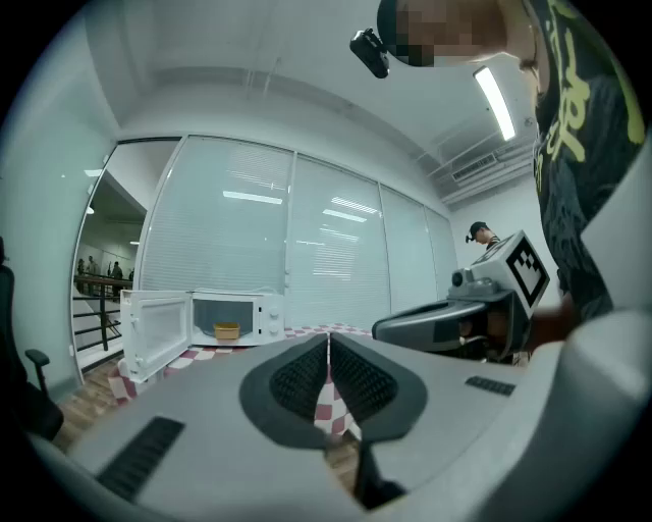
**Question:** The point at column 462, row 224 and the point at column 314, row 244: distance? In metres, please.
**Answer:** About 3.7 m apart.

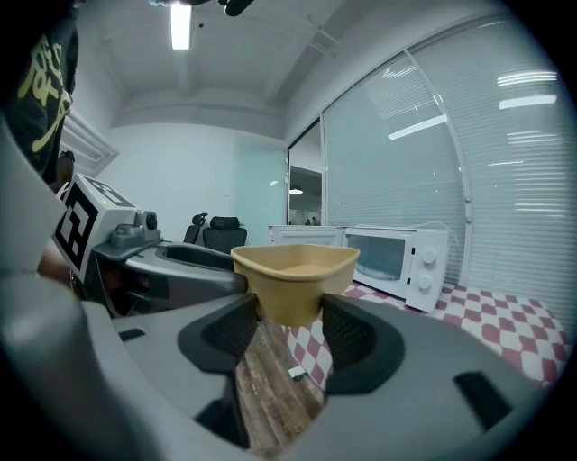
**Question:** The point at column 196, row 202 and the point at column 251, row 218: distance? In metres, please.
**Answer:** About 0.8 m apart.

